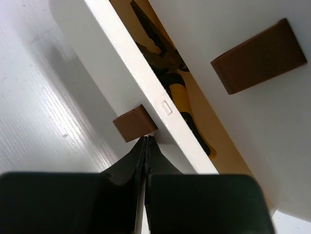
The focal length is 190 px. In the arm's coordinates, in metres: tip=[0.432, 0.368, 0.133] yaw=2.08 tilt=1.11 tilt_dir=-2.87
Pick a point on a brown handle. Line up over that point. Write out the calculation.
Brown handle: pixel (133, 123)
Going straight down, the gripper lands at: (147, 141)
Error right in the picture ≈ -0.017 m
Error up in the picture ≈ 0.011 m
Picture right, in the arm's axes = (cos(yaw), sin(yaw)) = (cos(2.08), sin(2.08)) = (-0.487, 0.873)
Picture up, in the arm's axes = (-sin(yaw), cos(yaw)) = (-0.873, -0.487)
Move = error right · picture right + error up · picture up = -0.017 · (-0.487, 0.873) + 0.011 · (-0.873, -0.487) = (-0.001, -0.020) m
Target = tip + move = (0.432, 0.368) + (-0.001, -0.020) = (0.431, 0.348) m
Length of the move = √((-0.001)² + (-0.020)²) = 0.02002 m
Lined up already (within 0.02 m)? 0.02002 ≥ 0.02, so no
